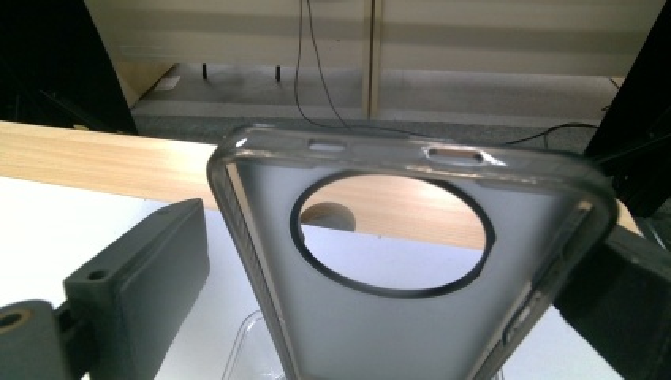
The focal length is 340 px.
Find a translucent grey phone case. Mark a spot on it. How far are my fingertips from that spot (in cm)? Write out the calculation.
Where the fingertips would meet: at (361, 215), depth ≈ 11.2 cm
Translucent grey phone case: at (356, 328), depth ≈ 10.9 cm
Forward = object depth − fingertip depth = 10.9 − 11.2 = -0.3 cm
Right of the fingertips ≈ -0.2 cm
Down from the fingertips ≈ 3.6 cm
Total distance = √(forward² + right² + down²) = √((-0.3)² + (-0.2)² + 3.6²) = 3.6 cm
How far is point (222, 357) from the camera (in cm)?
19.7
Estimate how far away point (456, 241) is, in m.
0.271
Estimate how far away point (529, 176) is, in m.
0.062
